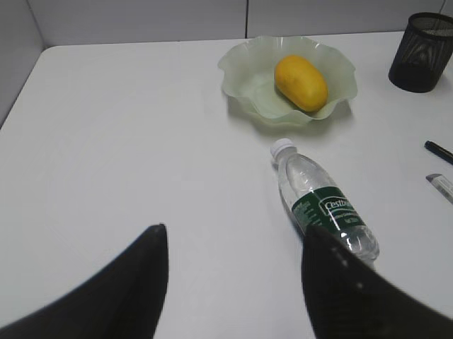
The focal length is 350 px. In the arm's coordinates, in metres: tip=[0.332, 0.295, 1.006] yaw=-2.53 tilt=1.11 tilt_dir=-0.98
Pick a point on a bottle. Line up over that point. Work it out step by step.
Bottle: at (325, 208)
Going straight down, the gripper lands: below the picture
Offset right in the picture ≈ 0.107 m
Offset up in the picture ≈ 0.149 m
Picture right, in the arm's axes = (cos(yaw), sin(yaw)) = (cos(-2.53), sin(-2.53)) = (-0.819, -0.574)
Picture up, in the arm's axes = (-sin(yaw), cos(yaw)) = (0.574, -0.819)
Move = offset right * picture right + offset up * picture up = 0.107 * (-0.819, -0.574) + 0.149 * (0.574, -0.819) = (-0.002, -0.183) m
Target = tip + move = (0.332, 0.295) + (-0.002, -0.183) = (0.330, 0.112) m
Length of the move = sqrt((-0.002)^2 + (-0.183)^2) = 0.183 m
Lined up already (within 0.02 m)? 0.183 >= 0.02, so no
